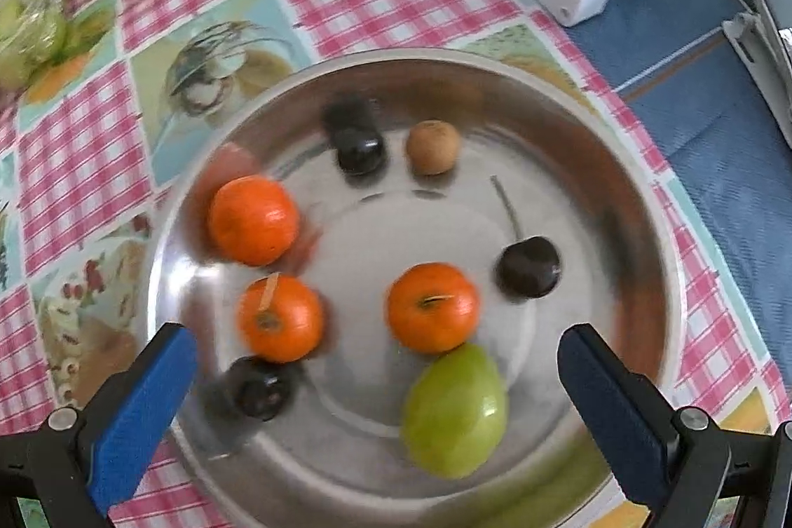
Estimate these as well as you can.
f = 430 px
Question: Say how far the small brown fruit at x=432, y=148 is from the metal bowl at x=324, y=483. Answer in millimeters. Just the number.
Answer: 158

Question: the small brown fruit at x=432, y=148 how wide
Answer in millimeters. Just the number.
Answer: 25

